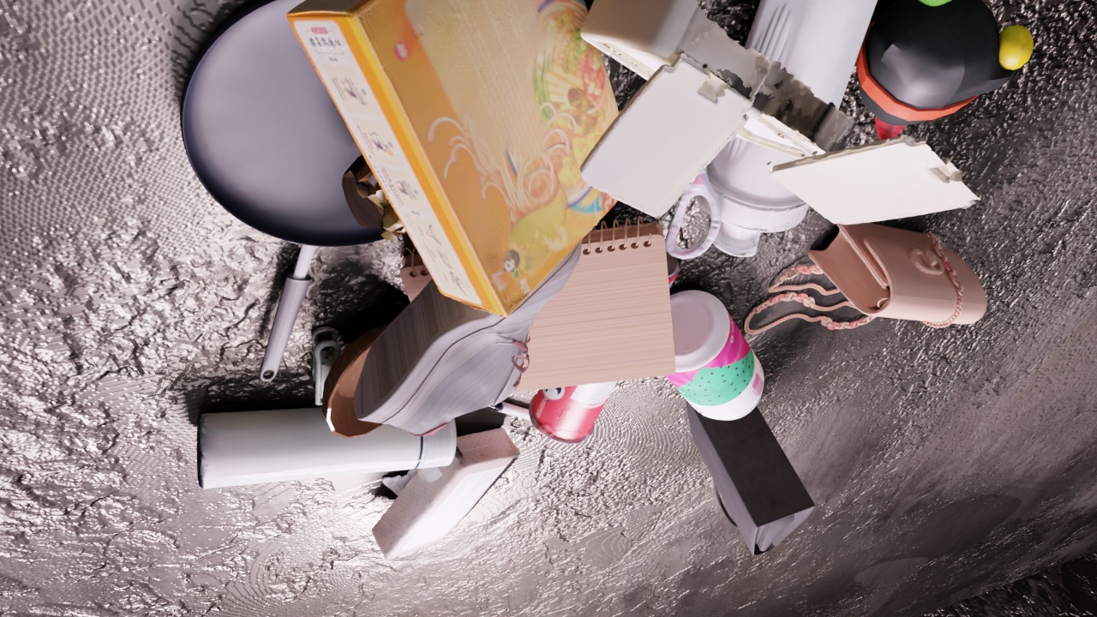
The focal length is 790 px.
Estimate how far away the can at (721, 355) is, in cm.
82.0
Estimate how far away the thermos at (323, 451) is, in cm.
73.5
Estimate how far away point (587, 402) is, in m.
0.713
